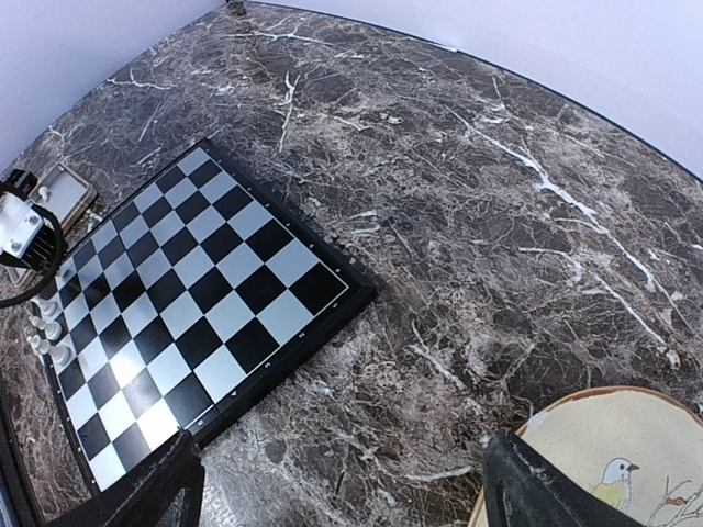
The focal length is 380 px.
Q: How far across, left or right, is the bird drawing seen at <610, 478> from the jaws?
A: From here, 17.2 cm to the right.
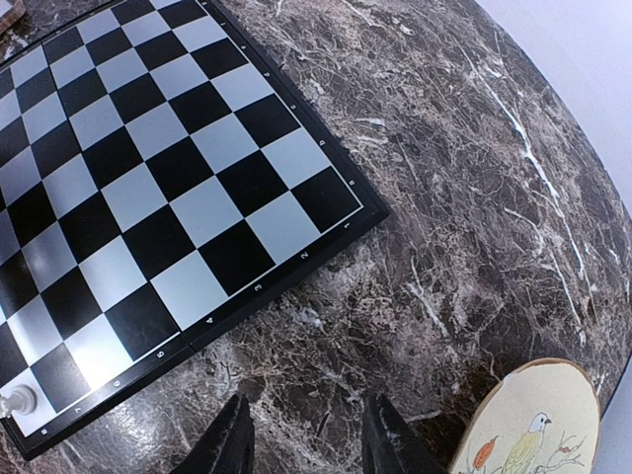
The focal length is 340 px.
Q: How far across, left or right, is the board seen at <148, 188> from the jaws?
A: From here, 9.2 cm to the left.
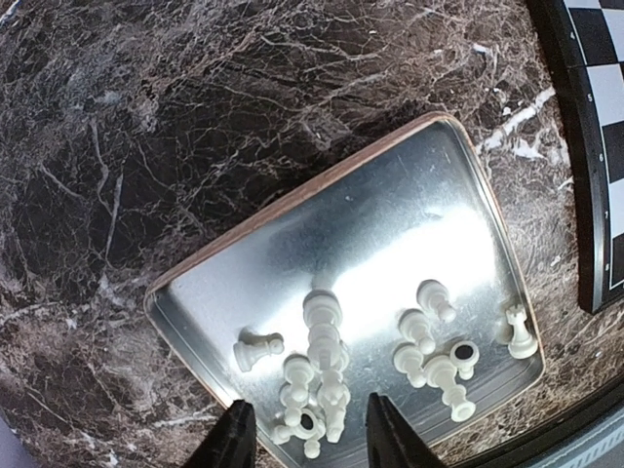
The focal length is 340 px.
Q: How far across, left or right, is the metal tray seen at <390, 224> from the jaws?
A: From here, 3.6 cm to the right.
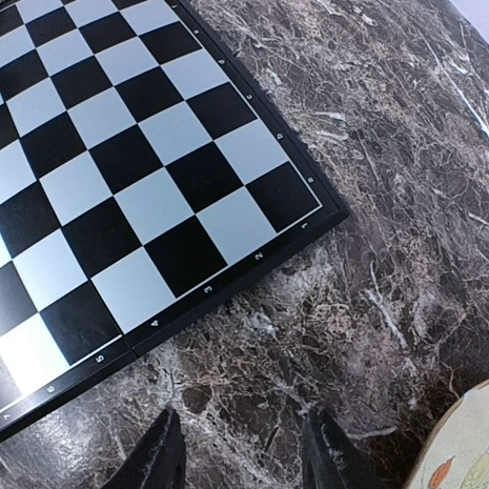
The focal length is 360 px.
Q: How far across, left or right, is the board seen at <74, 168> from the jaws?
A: From here, 9.2 cm to the left.
